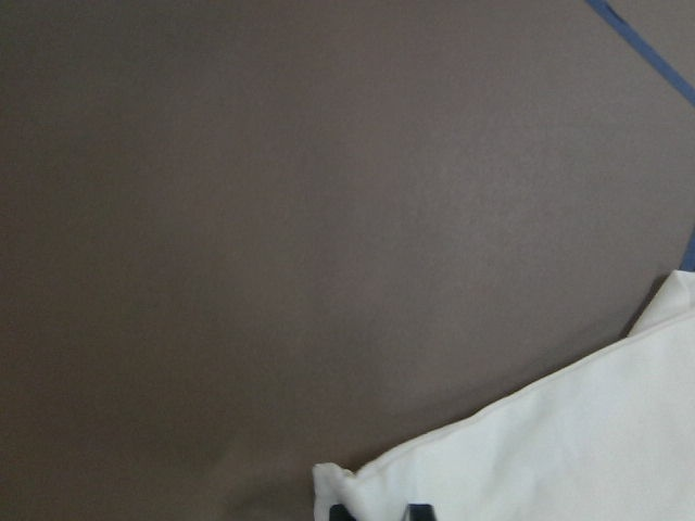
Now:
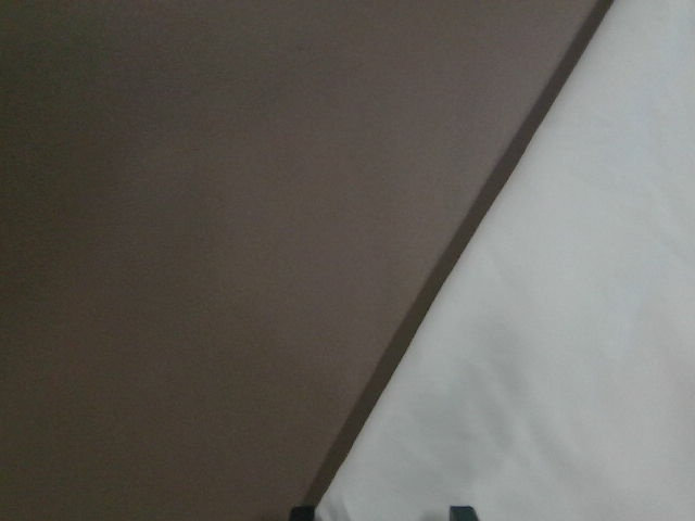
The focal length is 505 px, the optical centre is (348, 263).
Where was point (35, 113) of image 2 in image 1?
out of view
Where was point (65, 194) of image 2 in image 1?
out of view
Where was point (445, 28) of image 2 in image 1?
out of view
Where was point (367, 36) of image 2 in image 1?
out of view
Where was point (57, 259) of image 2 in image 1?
out of view
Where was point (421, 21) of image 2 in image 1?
out of view
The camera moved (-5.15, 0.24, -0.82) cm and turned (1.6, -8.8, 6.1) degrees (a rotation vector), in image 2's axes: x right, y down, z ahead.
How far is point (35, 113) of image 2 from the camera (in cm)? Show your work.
Same point in image 1: out of view, so can't triangulate
Depth: about 17.4 cm
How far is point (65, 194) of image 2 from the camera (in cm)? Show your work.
Same point in image 1: out of view, so can't triangulate
Depth: about 17.0 cm
